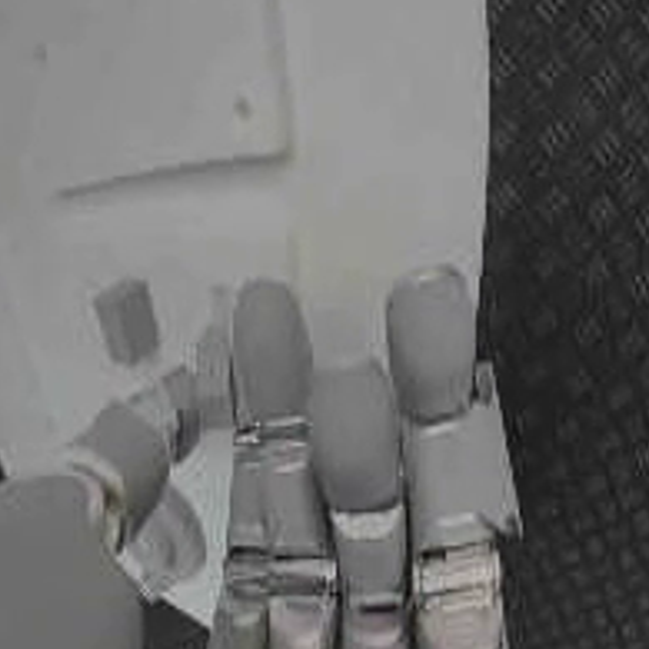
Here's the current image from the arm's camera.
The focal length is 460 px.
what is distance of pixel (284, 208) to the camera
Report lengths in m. around 0.133 meters
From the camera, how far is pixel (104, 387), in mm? around 198 millimeters
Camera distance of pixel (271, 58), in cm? around 11.2 centimeters
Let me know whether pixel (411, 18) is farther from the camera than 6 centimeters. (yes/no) yes
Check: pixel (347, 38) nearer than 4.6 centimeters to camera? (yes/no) no
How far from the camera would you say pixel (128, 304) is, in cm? around 14.4 centimeters
